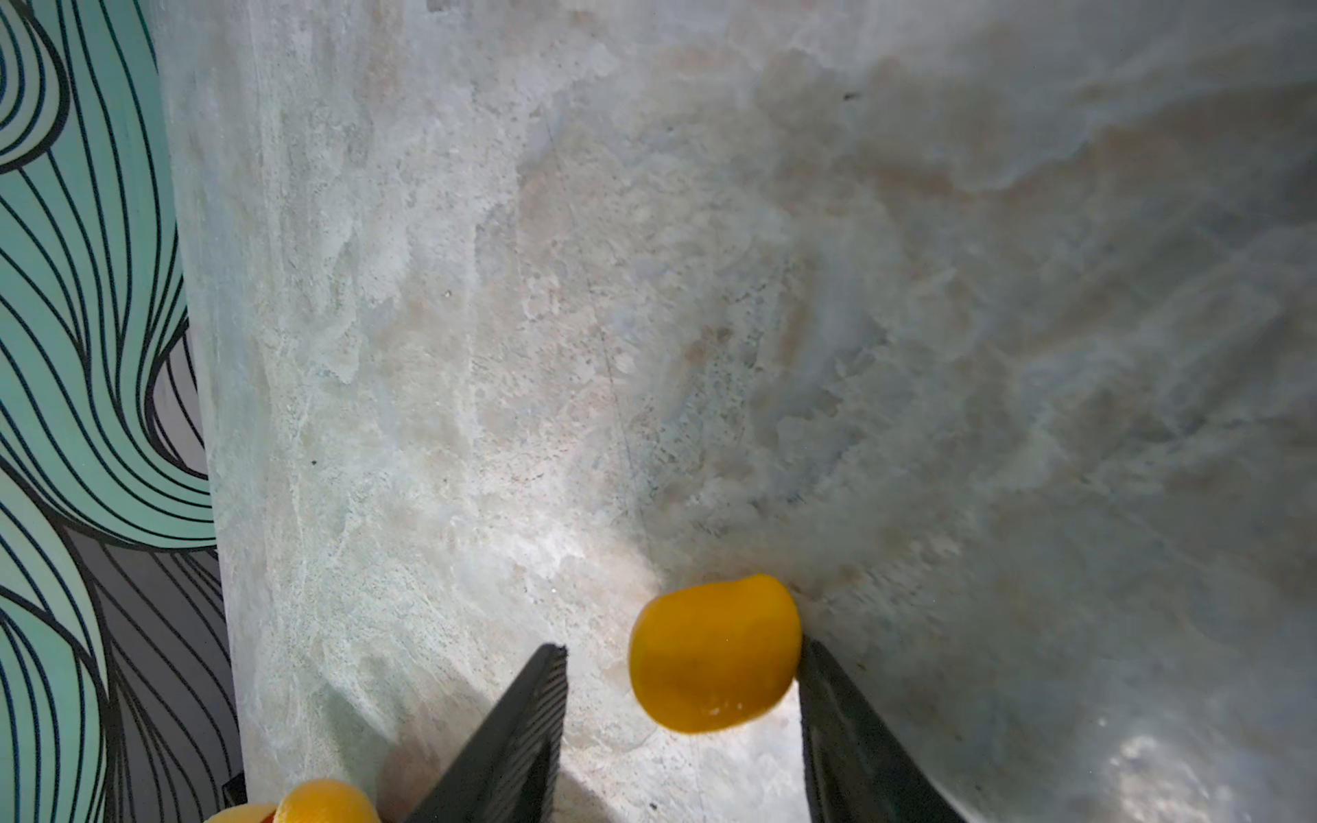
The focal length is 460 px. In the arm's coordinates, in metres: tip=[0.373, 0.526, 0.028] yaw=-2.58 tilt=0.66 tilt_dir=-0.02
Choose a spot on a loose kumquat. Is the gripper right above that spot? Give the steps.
Loose kumquat: at (712, 655)
Where the gripper would land: (671, 670)
Error right in the image ≈ 0.010 m
Error up in the image ≈ 0.007 m
Image right, in the arm's axes = (cos(yaw), sin(yaw)) = (cos(-2.58), sin(-2.58)) = (-0.846, -0.533)
Image up, in the arm's axes = (-sin(yaw), cos(yaw)) = (0.533, -0.846)
Move = error right × image right + error up × image up = 0.010 × (-0.846, -0.533) + 0.007 × (0.533, -0.846) = (-0.005, -0.011) m
New position = tip + move = (0.373, 0.526) + (-0.005, -0.011) = (0.368, 0.515) m
Distance to move = √((-0.005)² + (-0.011)²) = 0.012 m
Lined up (within 0.02 m)? 0.012 < 0.02, so yes
